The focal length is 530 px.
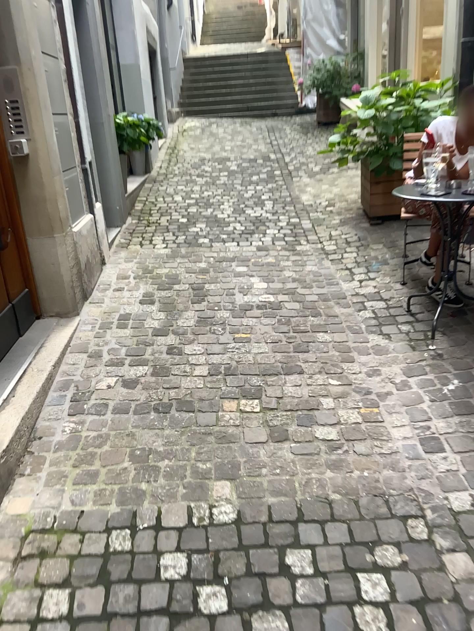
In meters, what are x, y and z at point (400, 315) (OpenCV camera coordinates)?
(0.95, 0.04, 3.05)

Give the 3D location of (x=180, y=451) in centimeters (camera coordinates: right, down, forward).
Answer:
(-22, 56, 208)

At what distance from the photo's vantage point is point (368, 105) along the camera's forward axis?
392 centimetres

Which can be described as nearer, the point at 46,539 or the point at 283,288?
the point at 46,539

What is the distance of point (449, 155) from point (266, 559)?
2.14m

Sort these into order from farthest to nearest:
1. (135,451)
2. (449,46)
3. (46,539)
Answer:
(449,46)
(135,451)
(46,539)

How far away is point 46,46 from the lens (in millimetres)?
2883

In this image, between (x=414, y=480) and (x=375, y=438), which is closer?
(x=414, y=480)

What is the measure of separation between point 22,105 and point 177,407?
176cm

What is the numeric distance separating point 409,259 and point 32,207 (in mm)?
2472

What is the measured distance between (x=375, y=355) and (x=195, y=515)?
1.32 metres

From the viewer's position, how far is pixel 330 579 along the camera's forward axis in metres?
1.58

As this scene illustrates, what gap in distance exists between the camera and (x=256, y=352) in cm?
273

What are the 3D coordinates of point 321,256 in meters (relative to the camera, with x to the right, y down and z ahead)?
(0.63, -0.39, 3.93)

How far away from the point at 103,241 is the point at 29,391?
197 centimetres

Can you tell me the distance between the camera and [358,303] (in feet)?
10.6

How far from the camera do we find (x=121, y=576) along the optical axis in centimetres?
159

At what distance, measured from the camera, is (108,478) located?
1.95 meters

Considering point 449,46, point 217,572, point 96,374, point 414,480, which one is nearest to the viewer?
point 217,572

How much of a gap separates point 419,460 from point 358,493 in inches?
11.9

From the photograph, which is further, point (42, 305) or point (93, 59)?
point (93, 59)

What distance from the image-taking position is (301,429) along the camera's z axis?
86.2 inches

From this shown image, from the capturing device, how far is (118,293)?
3.41 m
